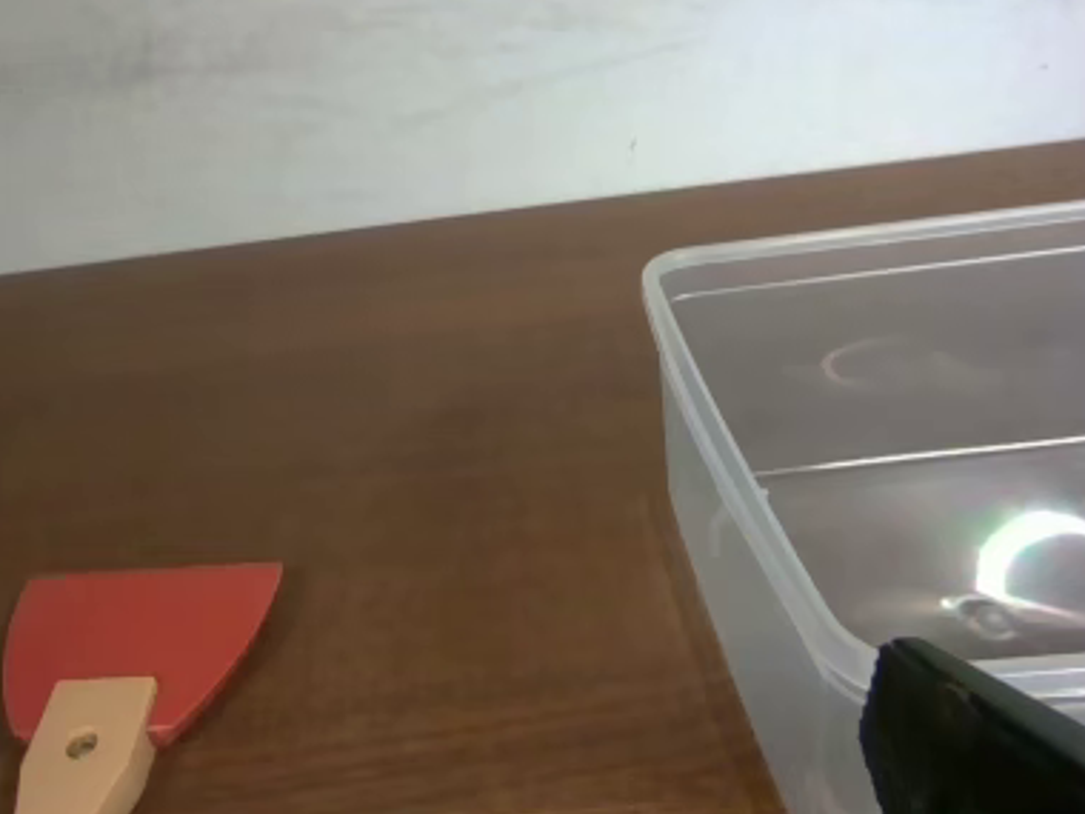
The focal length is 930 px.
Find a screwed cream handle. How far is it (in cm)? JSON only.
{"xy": [92, 749], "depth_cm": 27.7}
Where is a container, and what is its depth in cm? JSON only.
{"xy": [1006, 404], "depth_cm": 35.1}
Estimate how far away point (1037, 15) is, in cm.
57.0
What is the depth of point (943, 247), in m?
0.32
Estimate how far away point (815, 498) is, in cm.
35.4
